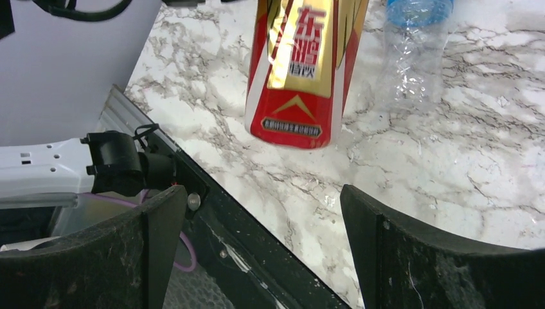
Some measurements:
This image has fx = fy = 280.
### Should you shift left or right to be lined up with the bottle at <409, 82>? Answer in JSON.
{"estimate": "right"}

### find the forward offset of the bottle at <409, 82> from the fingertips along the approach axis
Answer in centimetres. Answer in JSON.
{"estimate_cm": 18.5}

